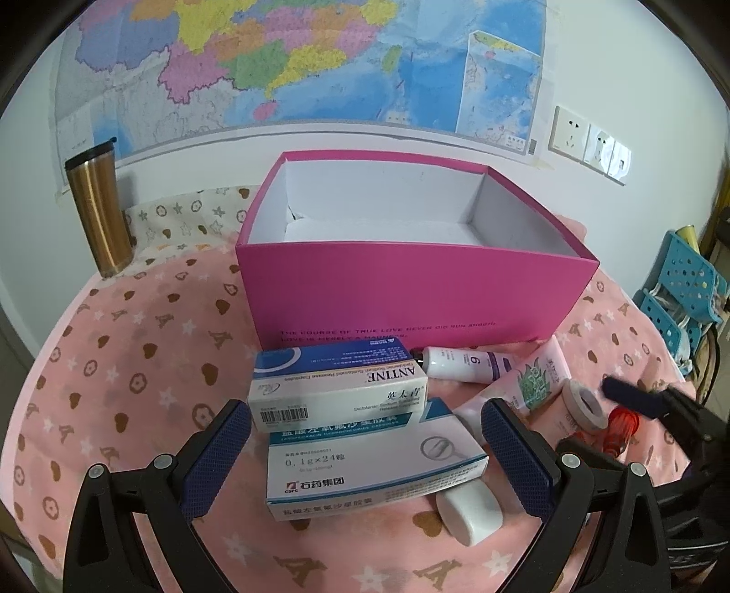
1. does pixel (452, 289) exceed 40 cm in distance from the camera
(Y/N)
N
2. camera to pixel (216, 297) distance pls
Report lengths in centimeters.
I'd say 26.1 cm.
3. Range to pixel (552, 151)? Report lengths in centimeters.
Around 33.6 cm.
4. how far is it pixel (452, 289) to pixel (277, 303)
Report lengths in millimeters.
Best guess: 116 mm.
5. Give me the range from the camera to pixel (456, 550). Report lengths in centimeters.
Maybe 12.0 cm.
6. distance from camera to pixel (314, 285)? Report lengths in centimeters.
The depth is 16.8 cm.
